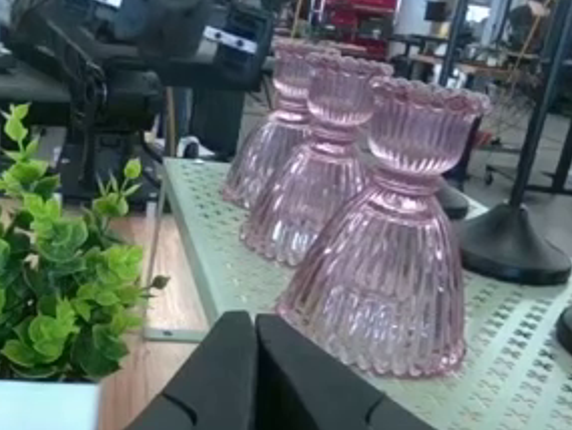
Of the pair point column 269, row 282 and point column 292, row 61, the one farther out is point column 292, row 61.
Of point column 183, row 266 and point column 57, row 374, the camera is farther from point column 183, row 266.
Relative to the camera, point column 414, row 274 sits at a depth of 22.1 cm.
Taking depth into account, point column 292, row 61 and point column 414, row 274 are 16.4 cm apart.
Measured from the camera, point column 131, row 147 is 73.5 cm away.
